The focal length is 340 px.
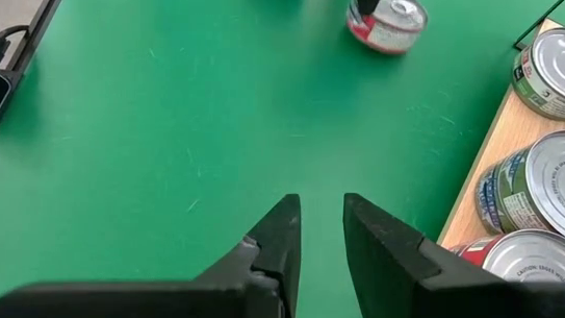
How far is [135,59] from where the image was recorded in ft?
1.174

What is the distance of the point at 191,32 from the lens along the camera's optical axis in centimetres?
37.6

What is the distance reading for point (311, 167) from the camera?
0.330 metres

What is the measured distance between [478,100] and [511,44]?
0.338 ft

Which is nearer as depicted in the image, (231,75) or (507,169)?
(507,169)

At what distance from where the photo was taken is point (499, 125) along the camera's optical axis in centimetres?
31.3

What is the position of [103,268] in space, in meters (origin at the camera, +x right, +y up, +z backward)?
(-0.150, -0.091, -0.285)

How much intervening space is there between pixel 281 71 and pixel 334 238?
183 millimetres

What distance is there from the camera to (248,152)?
330 mm

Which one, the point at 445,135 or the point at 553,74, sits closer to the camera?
the point at 553,74

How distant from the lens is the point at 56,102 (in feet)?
1.093

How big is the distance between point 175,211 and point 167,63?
0.525 ft

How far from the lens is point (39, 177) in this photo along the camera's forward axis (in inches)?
12.06

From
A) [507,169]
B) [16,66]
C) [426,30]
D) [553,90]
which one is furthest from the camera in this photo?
[426,30]

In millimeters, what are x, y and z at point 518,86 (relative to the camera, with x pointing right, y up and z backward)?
(229, 71, -322)

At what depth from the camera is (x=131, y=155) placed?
320 mm

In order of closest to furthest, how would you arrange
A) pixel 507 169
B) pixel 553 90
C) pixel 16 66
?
pixel 507 169 < pixel 553 90 < pixel 16 66

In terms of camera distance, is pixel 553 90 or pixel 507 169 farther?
pixel 553 90

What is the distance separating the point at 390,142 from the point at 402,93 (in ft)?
0.205

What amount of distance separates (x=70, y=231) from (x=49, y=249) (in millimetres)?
20

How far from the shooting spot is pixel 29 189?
11.90 inches

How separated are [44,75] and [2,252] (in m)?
0.173

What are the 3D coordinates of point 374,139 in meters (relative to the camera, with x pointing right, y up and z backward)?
(0.094, 0.020, -0.346)
